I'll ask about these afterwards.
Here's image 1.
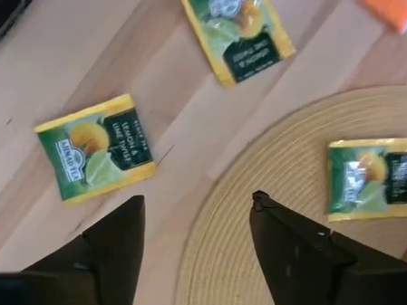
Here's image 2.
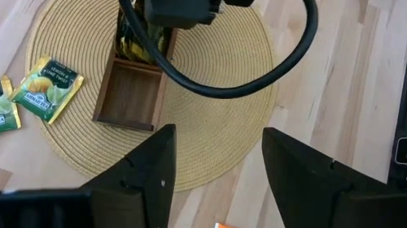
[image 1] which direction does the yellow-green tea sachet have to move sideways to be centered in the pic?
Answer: Right.
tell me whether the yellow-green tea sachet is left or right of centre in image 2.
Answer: Left.
